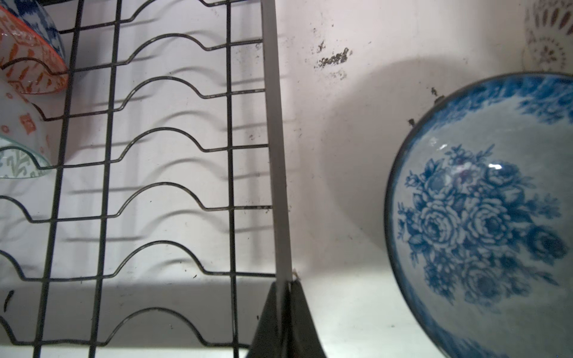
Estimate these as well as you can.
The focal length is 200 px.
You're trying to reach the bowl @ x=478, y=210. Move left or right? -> My answer: right.
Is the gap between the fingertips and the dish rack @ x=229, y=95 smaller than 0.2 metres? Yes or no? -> Yes
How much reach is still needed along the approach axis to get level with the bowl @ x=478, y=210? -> About 0.036 metres.
